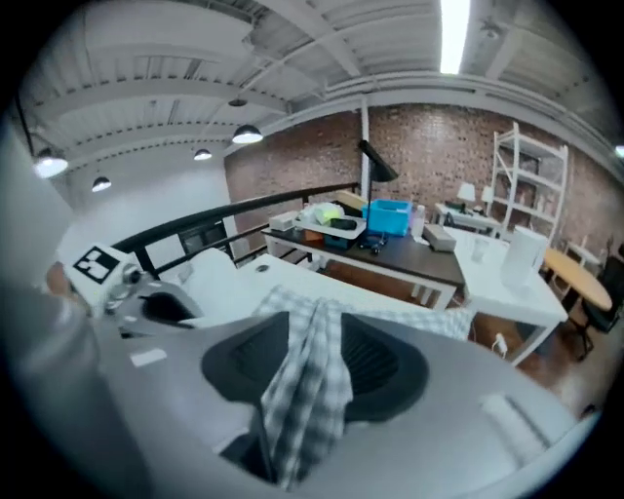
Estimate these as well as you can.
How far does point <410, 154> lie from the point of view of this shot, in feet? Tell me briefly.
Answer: The camera's distance to point <410, 154> comes out to 6.3 ft.
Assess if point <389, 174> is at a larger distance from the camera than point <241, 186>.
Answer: no
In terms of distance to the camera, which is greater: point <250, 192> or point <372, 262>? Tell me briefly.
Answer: For point <250, 192> versus point <372, 262>, the deeper object is point <250, 192>.
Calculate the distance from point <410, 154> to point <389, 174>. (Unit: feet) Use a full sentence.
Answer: A straight line from point <410, 154> to point <389, 174> would be 6.9 ft long.
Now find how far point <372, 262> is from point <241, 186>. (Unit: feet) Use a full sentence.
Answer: Measured point to point, point <241, 186> and point <372, 262> are 19.2 ft apart.
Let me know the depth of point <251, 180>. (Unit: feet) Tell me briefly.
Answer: The camera depth at point <251, 180> is 15.1 ft.
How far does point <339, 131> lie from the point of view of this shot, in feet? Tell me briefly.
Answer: From the lens, point <339, 131> is about 8.0 ft away.
